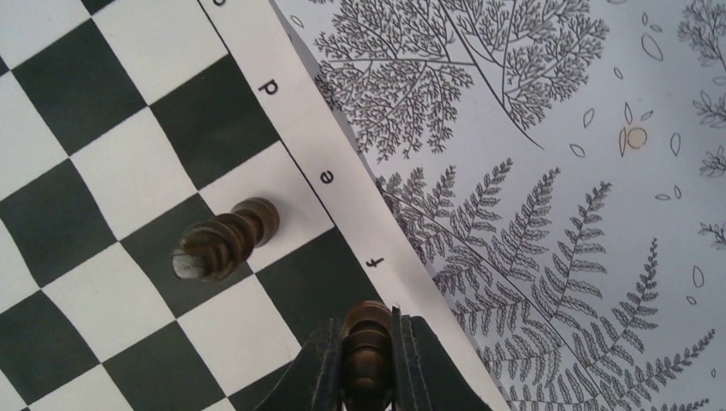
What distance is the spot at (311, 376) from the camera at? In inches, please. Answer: 2.4
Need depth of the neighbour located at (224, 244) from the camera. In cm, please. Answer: 9.2
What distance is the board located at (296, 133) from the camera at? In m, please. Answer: 0.134
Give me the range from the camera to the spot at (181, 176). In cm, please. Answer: 13.7
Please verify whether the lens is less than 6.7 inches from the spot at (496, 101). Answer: yes
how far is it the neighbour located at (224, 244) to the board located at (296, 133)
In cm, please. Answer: 5.6
